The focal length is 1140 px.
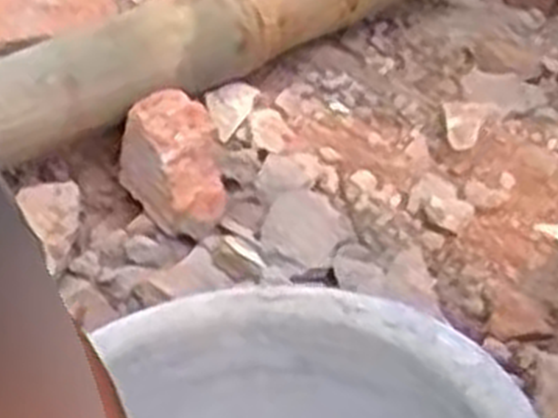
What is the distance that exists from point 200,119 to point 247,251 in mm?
96

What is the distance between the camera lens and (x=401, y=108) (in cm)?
88.1

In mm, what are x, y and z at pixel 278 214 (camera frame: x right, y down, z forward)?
(-1, 4, 790)

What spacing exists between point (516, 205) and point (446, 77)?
13.2 cm

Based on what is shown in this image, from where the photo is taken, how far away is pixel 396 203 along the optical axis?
0.823 metres

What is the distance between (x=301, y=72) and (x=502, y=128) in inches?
6.23

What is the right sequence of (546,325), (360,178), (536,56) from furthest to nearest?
1. (536,56)
2. (360,178)
3. (546,325)

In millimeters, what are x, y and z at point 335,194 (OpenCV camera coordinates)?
(40, -11, 825)

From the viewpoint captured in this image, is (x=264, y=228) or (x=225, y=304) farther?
(x=264, y=228)

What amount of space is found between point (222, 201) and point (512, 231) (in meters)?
0.202

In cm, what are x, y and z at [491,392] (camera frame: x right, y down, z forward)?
(9.0, 7.8, 50.2)

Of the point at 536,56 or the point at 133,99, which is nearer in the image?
the point at 133,99

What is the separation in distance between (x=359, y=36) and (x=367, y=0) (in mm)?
48

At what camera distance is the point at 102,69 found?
2.626ft

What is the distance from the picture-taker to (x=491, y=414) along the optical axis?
49.6cm

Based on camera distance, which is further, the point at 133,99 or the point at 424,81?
the point at 424,81

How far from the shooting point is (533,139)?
2.872 ft

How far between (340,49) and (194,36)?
0.156 metres

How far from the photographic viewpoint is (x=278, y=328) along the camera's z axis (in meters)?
0.554

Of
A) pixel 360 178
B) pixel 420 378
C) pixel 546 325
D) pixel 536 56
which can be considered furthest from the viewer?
pixel 536 56

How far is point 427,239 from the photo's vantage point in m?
0.799

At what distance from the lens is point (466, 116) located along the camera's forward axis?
833mm

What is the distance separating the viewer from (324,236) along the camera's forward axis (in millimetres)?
786
